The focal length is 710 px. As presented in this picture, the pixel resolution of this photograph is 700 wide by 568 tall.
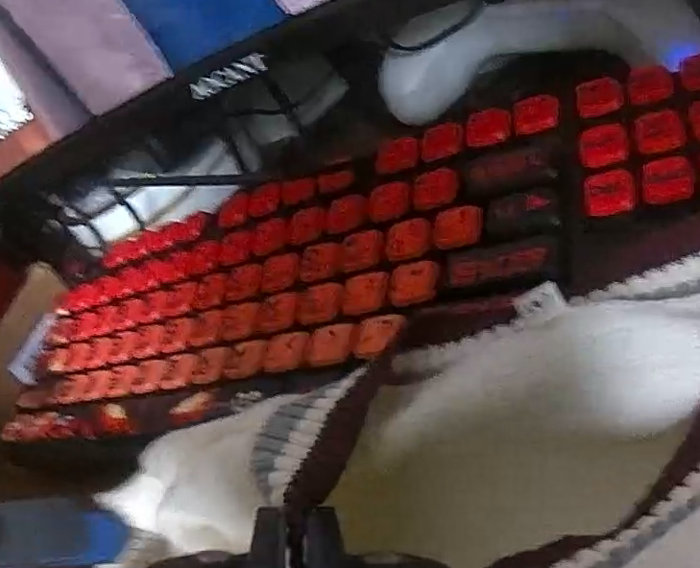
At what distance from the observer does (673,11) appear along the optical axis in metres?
0.257

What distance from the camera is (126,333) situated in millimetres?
294

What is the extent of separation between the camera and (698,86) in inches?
8.10

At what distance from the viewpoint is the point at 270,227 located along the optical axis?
274 millimetres

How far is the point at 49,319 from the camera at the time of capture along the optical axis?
14.69 inches

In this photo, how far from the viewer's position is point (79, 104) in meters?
0.312

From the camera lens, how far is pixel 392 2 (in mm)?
214

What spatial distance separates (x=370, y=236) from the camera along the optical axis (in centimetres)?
24.1

